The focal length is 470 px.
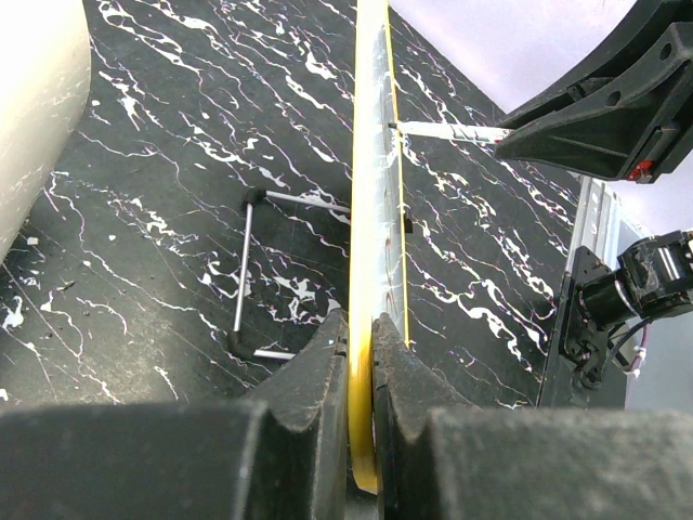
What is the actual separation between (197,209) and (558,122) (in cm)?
28.1

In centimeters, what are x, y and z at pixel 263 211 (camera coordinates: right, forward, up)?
(-7.4, 42.7, 4.3)

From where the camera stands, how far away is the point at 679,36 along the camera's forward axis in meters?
0.21

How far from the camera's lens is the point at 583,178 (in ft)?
2.49

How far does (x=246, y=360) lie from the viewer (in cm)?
35.9

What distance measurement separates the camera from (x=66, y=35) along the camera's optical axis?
0.672ft

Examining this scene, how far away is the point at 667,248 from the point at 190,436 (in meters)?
0.57

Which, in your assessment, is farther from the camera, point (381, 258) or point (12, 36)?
point (12, 36)

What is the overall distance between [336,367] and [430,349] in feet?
1.22

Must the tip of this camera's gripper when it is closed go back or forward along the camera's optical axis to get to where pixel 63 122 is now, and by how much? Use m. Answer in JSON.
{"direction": "forward", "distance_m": 0.083}

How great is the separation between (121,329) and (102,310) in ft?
0.06

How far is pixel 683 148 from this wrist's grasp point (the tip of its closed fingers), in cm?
22.5

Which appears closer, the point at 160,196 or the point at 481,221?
the point at 160,196

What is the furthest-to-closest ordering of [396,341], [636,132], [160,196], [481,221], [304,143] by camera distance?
[481,221], [304,143], [160,196], [636,132], [396,341]

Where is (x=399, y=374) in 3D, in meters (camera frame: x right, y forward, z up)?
(0.010, 0.089, -0.022)

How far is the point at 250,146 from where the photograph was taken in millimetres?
452

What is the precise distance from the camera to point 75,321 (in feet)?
1.03

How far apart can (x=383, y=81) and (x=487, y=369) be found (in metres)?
0.37

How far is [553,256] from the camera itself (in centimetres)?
62.3

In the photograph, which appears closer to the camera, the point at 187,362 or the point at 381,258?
the point at 381,258

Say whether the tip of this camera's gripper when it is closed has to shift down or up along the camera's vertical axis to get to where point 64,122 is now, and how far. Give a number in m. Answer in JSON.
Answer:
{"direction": "up", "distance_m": 0.086}

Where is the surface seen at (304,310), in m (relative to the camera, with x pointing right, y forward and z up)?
(-0.035, 0.403, -0.043)

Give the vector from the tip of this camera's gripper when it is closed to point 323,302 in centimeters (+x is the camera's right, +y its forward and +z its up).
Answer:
(-2.4, 26.6, -1.9)

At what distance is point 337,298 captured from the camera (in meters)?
0.42

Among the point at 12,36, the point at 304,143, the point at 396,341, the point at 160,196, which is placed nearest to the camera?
the point at 396,341

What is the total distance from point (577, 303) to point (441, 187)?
23.1cm

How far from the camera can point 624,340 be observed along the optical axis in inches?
22.17
